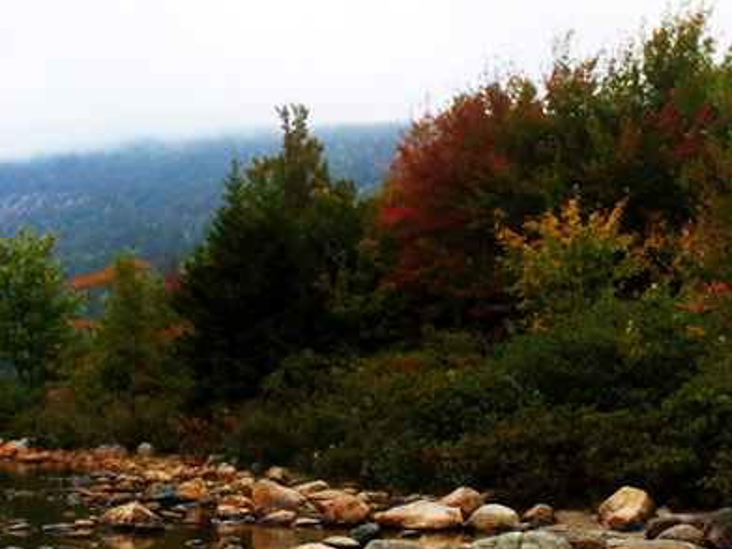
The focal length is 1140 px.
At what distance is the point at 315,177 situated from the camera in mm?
43414

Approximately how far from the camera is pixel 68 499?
81.5 ft

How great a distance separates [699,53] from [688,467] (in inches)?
911

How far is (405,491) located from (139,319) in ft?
98.9

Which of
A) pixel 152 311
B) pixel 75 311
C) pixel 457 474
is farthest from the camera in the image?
pixel 75 311

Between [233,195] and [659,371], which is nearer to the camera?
[659,371]

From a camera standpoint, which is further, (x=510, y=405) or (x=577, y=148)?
(x=577, y=148)

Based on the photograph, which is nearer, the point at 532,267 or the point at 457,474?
the point at 457,474

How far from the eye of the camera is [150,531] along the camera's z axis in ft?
62.0

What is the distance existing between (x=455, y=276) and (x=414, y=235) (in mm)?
2158

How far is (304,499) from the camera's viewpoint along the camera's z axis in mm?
21913

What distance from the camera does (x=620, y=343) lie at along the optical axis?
22415 millimetres

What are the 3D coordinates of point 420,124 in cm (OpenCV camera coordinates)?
(175, -471, 3724)

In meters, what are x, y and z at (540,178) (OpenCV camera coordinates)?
(4.86, -2.60, 32.21)

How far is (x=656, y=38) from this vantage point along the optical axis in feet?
122

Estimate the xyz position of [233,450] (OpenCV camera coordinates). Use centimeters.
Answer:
(-364, 483, 3093)

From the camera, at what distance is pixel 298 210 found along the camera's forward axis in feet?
136

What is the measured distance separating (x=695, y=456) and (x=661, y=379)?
4905mm

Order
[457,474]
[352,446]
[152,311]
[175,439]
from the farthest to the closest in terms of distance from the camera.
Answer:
1. [152,311]
2. [175,439]
3. [352,446]
4. [457,474]

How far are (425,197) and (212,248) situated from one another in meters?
7.80

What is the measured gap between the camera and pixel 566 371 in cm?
2213

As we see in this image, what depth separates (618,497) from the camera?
1684cm

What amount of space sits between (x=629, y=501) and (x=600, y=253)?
1267 centimetres
